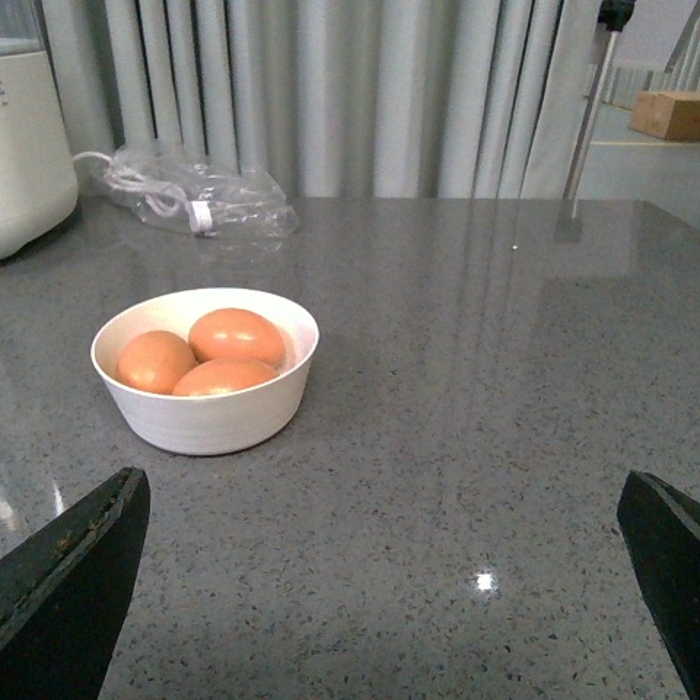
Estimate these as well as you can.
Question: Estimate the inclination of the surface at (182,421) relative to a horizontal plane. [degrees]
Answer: 75 degrees

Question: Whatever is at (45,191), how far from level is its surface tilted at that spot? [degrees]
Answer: 88 degrees

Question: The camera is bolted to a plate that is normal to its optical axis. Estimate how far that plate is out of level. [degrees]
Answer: 60 degrees

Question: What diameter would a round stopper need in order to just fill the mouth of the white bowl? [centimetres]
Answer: 11.1 cm

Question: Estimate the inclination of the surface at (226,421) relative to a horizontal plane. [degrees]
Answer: 75 degrees

